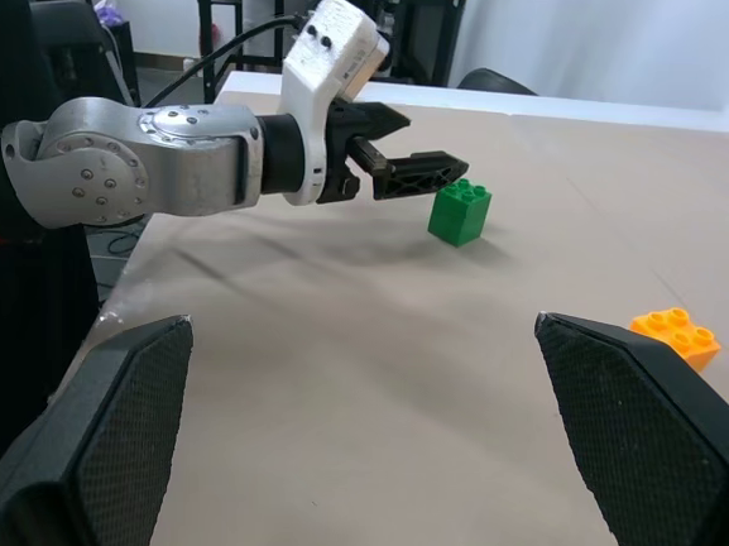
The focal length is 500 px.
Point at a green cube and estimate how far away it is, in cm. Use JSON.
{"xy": [460, 206], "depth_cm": 36.2}
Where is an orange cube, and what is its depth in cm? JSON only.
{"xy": [671, 326], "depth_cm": 28.2}
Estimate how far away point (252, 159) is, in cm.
27.1
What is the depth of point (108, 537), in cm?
6.3
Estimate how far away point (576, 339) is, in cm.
8.8
